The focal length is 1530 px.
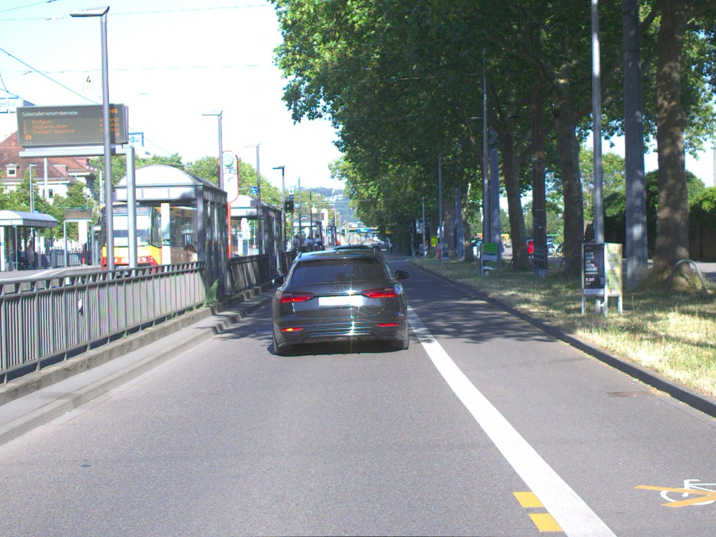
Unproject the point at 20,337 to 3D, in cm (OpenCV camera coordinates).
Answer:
(-322, 65, 1467)

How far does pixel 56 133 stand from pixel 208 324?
20.9 feet

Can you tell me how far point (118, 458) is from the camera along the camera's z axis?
1110 centimetres

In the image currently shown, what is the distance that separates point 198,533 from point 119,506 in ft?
3.28

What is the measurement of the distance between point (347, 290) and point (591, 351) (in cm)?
333

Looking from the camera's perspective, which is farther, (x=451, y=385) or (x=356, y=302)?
(x=356, y=302)

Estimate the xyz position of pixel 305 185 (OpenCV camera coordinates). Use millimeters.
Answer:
(-2581, -4043, 74962)

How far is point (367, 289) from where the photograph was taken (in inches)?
781

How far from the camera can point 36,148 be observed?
23764mm

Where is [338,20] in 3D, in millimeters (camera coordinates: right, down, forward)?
(-579, -7087, 44154)

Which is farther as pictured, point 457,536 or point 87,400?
point 87,400

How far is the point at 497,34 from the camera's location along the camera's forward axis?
152 ft

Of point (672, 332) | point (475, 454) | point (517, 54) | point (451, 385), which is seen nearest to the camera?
point (475, 454)

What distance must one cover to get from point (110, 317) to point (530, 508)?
37.6 feet

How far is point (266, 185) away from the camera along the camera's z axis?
51.8 meters

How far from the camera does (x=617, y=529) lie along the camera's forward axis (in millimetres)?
8245

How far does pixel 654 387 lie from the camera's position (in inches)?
615

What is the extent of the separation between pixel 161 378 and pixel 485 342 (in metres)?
6.09

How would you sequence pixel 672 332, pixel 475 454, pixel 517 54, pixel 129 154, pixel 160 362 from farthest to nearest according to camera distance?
1. pixel 517 54
2. pixel 129 154
3. pixel 672 332
4. pixel 160 362
5. pixel 475 454

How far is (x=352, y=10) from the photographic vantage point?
44.9 meters

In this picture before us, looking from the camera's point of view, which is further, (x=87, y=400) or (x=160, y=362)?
(x=160, y=362)

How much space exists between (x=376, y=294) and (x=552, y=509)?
1124cm

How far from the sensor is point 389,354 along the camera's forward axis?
21.1 m
